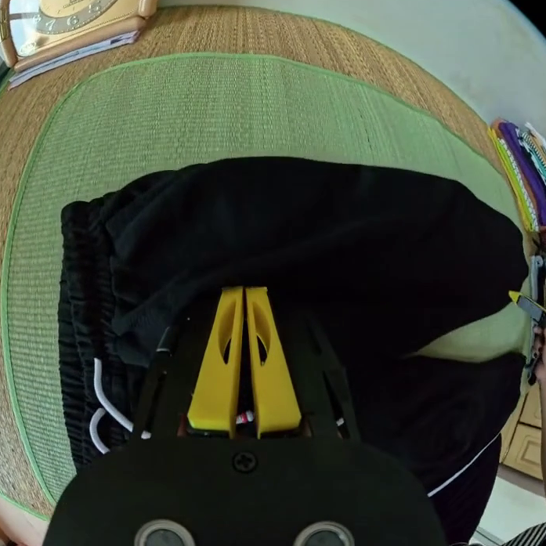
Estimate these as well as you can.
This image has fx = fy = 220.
- dist point x=361, y=143 to point x=323, y=408?
A) 0.261 meters B) 0.167 meters
- A)
- What's the camera depth reading for point x=191, y=368?
A) 0.146 meters B) 0.298 meters C) 0.071 meters D) 0.035 meters
- C)
- Between point x=323, y=408 and point x=203, y=113, which is further from where the shot was taken?
A) point x=323, y=408 B) point x=203, y=113
- B)
- From where this photo was taken, how far away is point x=215, y=114?
A) 0.317 meters B) 0.182 meters
- B)
- how far between point x=267, y=392 and point x=76, y=150
A) 0.159 meters B) 0.262 meters C) 0.096 meters
- B)
- Tell me the distance from the viewpoint to point x=76, y=150.
A) 0.429 meters B) 0.206 meters C) 0.143 meters D) 0.298 meters
- C)
- Which one is more distant from the lens: point x=267, y=392 or point x=361, y=143?
A) point x=361, y=143 B) point x=267, y=392
- A)
